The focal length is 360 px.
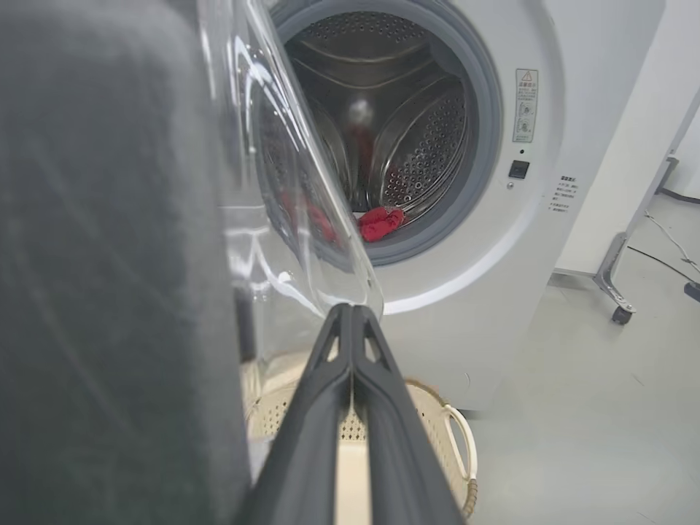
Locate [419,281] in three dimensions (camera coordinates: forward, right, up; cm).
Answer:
(51.0, 9.8, -2.7)

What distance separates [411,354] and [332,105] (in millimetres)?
466

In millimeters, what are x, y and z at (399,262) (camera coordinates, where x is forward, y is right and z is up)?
(498, 69, 1)

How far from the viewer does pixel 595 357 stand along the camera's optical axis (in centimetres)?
86.3

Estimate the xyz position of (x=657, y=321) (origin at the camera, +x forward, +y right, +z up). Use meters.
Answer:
(1.058, 0.931, -0.179)

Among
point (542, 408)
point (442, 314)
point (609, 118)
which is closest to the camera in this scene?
point (609, 118)

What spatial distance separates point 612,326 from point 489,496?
2.384ft

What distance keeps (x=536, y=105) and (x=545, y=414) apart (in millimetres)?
580

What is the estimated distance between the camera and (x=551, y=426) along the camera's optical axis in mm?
665

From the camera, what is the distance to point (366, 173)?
2.450 ft

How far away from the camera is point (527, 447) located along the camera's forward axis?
61.8 cm

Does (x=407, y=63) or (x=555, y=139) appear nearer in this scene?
(x=555, y=139)

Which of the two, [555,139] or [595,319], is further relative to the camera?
[595,319]

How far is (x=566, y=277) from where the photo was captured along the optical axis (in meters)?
1.23

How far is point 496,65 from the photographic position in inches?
14.68

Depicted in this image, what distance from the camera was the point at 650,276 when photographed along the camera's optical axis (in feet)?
4.40

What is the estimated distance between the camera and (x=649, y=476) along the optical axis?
1.956 feet

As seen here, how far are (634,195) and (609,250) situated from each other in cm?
18.3

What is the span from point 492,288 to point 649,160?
818 mm

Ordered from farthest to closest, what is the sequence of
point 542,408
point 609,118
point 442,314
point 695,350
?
1. point 695,350
2. point 542,408
3. point 442,314
4. point 609,118

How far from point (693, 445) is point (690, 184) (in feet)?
9.64

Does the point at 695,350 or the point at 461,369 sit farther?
the point at 695,350

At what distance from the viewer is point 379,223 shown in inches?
20.53
